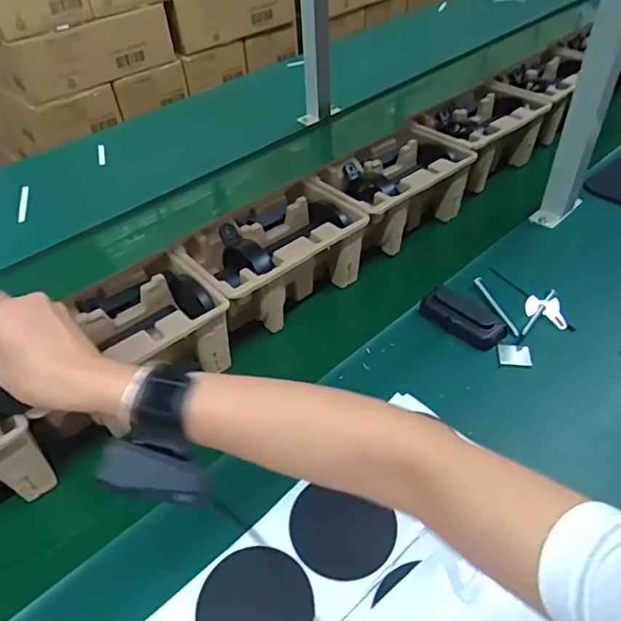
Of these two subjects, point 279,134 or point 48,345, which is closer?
point 48,345

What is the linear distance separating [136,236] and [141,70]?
1.972ft

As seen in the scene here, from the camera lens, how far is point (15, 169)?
1.024m

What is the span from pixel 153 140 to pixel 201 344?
707mm

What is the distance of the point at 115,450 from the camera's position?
0.343 meters

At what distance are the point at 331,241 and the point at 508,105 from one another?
51.5cm

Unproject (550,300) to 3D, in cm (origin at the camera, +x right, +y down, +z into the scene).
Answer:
(30.6, -1.2, 66.3)

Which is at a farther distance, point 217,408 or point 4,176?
point 4,176

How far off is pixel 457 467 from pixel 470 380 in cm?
36.1

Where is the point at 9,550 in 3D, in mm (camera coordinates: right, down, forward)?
(-298, 238, 516)

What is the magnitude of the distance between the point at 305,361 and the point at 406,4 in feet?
7.474

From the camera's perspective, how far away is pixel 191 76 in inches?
72.22

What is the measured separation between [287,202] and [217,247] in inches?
5.30

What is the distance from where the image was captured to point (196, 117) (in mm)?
1220

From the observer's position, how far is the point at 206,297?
0.592m

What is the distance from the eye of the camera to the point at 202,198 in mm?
2083

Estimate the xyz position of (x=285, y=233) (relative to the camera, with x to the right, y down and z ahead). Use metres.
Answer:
(-0.035, -0.108, 0.724)

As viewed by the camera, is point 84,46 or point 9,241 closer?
point 9,241

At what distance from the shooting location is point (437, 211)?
2.742ft

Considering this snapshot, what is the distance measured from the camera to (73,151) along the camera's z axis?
42.94 inches

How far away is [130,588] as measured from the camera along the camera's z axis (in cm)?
47.5

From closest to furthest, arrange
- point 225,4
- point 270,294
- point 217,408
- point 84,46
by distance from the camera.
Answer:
1. point 217,408
2. point 270,294
3. point 84,46
4. point 225,4

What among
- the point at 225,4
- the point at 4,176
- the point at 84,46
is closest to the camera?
the point at 4,176
